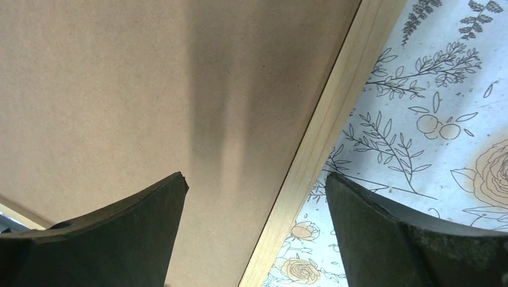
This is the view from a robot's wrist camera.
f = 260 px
<question>Need the left-right offset of the fern-print cloth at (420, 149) wrt the fingertips.</question>
<answer>right by 0.083 metres</answer>
